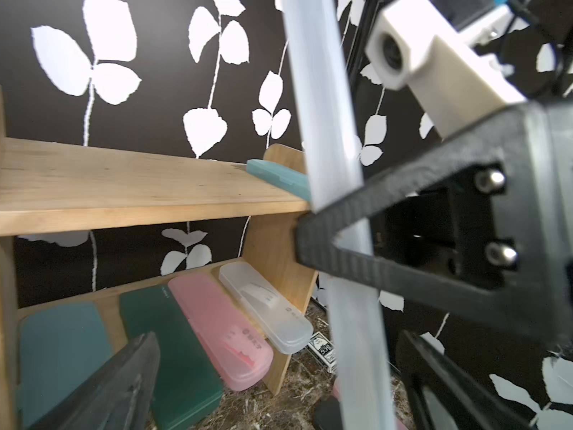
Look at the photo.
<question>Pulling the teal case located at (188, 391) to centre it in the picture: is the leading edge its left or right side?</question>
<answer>right</answer>
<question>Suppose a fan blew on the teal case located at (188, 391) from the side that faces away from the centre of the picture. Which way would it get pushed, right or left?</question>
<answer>right</answer>
